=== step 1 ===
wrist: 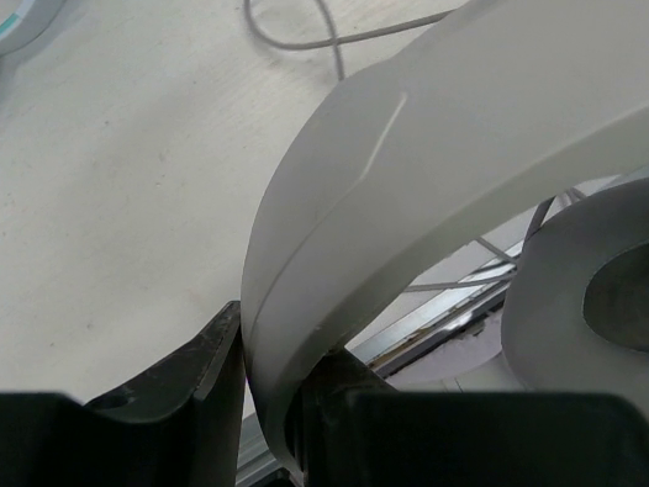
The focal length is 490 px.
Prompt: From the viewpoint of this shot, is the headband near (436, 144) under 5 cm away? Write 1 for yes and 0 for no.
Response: 0

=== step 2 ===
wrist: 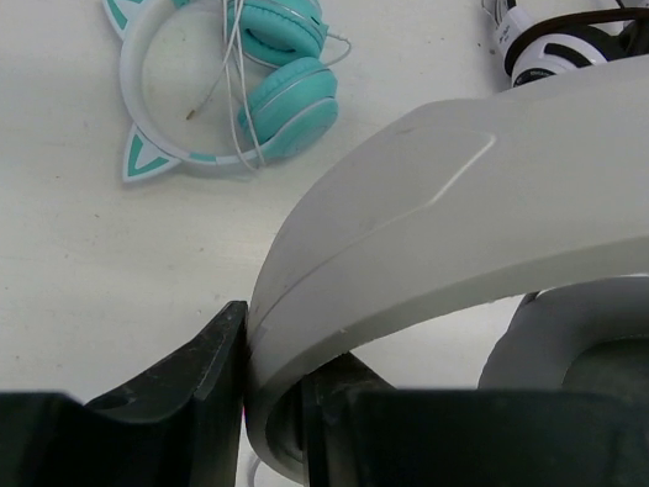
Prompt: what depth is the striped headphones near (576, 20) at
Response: 44.4 cm

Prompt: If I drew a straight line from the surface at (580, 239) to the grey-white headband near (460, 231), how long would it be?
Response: 1.6 cm

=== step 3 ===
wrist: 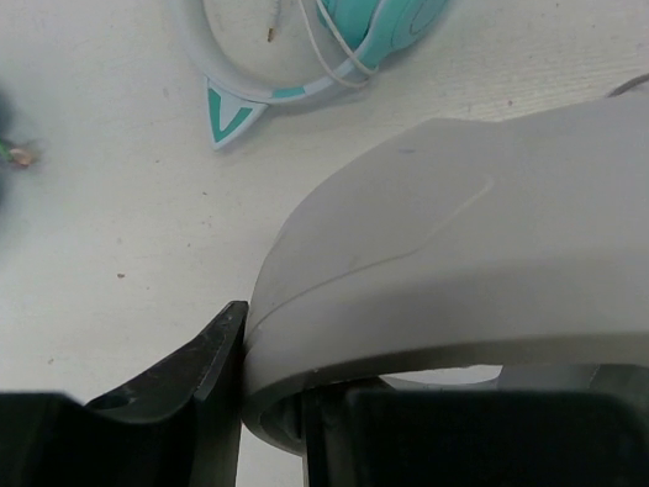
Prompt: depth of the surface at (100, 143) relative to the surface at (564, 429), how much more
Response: 34.8 cm

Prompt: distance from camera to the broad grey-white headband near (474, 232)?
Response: 7.1 cm

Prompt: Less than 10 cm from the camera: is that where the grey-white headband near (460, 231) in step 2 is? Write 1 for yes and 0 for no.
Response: 1

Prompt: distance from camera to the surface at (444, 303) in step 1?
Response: 38.4 cm

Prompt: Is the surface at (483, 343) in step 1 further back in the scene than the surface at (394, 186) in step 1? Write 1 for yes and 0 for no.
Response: 1

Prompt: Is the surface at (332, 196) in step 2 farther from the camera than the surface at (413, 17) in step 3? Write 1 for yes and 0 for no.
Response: 0

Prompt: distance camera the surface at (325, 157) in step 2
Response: 46.4 cm

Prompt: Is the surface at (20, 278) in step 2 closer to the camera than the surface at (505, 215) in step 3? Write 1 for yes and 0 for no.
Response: 0

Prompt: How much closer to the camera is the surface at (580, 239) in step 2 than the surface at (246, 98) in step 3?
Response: 25.1 cm

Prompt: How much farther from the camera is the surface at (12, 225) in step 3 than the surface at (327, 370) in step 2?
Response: 32.3 cm

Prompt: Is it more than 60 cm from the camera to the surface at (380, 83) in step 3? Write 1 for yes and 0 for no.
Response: 0

